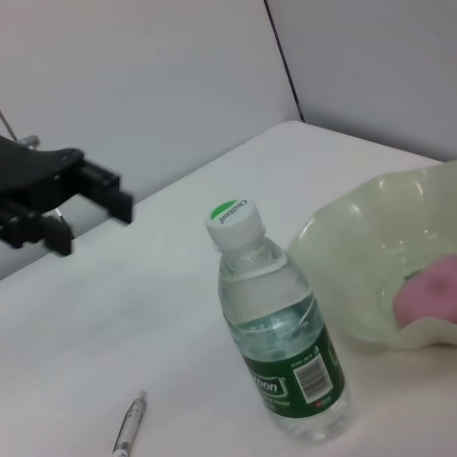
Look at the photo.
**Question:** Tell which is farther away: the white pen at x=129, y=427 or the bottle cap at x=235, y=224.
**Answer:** white pen

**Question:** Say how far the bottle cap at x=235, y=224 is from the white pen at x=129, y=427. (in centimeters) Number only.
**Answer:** 22.9

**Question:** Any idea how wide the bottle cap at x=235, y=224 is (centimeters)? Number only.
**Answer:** 3.1

